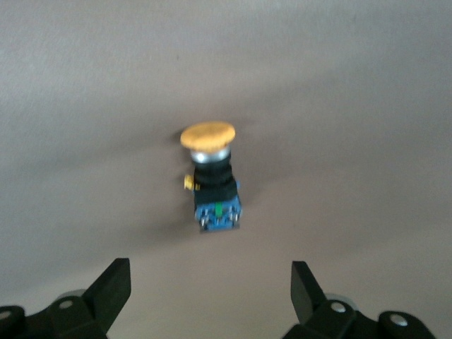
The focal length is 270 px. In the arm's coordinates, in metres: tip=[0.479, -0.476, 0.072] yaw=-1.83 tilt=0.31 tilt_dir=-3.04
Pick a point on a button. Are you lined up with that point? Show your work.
Button: pixel (210, 176)
Where the gripper would land: (207, 228)
Offset right in the image ≈ 0.005 m
Offset up in the image ≈ 0.043 m
Image right, in the arm's axes = (cos(yaw), sin(yaw)) = (cos(-1.83), sin(-1.83)) = (-0.256, -0.967)
Image up, in the arm's axes = (-sin(yaw), cos(yaw)) = (0.967, -0.256)
Move = offset right × image right + offset up × image up = 0.005 × (-0.256, -0.967) + 0.043 × (0.967, -0.256) = (0.040, -0.016) m
Target = tip + move = (0.479, -0.476) + (0.040, -0.016) = (0.519, -0.492) m
Distance to move = √(0.040² + (-0.016)²) = 0.043 m
Lined up (within 0.02 m)? 0.043 ≥ 0.02, so no
